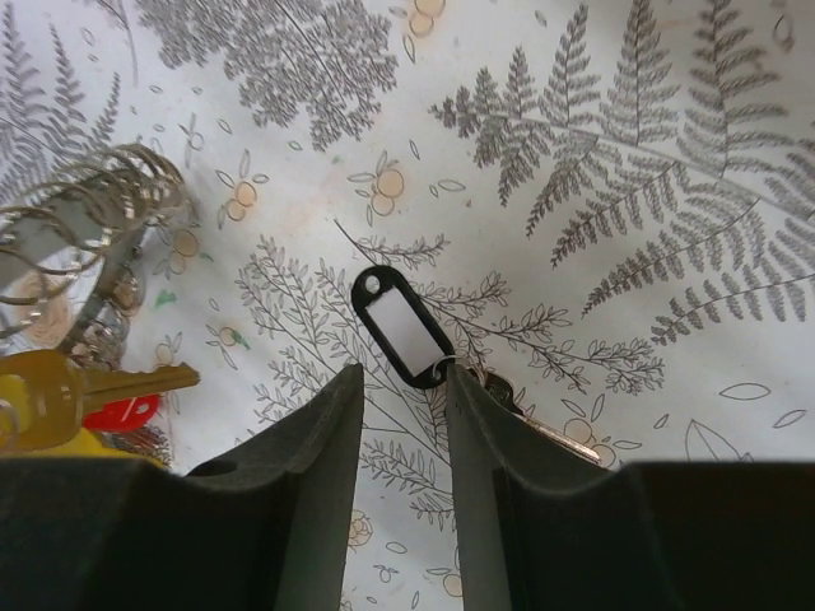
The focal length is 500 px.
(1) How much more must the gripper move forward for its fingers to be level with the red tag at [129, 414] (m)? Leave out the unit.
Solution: 0.023
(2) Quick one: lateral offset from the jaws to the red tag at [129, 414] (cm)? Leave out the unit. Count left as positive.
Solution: +12.1
